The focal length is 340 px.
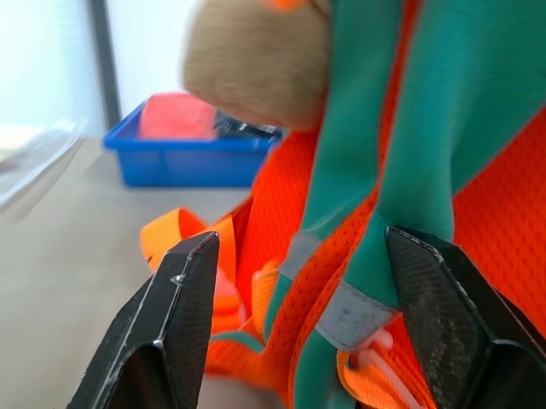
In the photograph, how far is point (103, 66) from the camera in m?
0.747

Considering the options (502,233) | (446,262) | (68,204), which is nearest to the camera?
(446,262)

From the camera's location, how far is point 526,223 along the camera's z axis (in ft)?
0.328

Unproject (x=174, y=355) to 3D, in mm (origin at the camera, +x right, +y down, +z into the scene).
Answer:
(-18, 29, 64)

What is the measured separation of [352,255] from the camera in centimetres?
9.7

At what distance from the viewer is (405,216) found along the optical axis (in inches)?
3.61

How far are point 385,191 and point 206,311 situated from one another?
0.057m

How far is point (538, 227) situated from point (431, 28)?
0.221ft

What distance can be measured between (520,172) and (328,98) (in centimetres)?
6.2

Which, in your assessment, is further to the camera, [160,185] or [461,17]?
[160,185]

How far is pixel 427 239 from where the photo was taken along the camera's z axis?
0.082m

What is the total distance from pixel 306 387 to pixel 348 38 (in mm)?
111

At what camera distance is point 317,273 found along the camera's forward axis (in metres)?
0.105

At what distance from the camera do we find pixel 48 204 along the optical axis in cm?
38.6

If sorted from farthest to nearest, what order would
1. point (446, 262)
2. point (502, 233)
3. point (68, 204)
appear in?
point (68, 204) > point (502, 233) > point (446, 262)

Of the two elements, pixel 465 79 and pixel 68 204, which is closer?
pixel 465 79

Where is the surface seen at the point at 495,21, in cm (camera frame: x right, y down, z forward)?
(5.2, -4.2, 7.7)

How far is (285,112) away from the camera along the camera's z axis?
0.115m

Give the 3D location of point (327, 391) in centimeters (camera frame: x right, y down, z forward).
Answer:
(2.0, 6.3, 11.2)

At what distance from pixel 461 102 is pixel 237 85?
0.210 ft

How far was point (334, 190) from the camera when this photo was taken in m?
0.109

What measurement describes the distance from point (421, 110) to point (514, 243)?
0.181 feet

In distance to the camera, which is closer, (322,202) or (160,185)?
(322,202)
